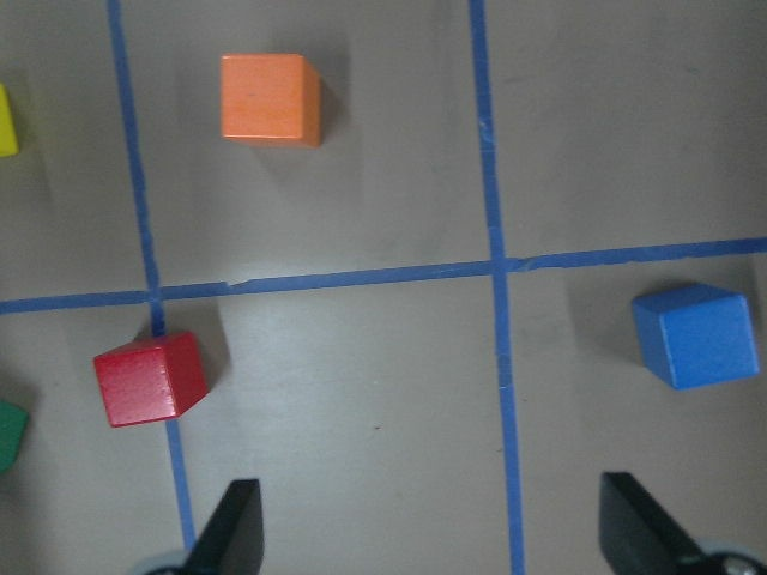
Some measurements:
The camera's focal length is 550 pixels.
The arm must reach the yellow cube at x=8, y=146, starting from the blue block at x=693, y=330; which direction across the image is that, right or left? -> left
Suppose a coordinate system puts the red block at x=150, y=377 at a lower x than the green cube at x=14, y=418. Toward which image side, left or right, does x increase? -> left
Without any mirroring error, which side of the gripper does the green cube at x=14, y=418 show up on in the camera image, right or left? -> left
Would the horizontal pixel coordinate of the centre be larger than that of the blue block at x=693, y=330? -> no
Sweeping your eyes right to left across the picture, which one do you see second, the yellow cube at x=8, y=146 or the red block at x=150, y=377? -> the yellow cube
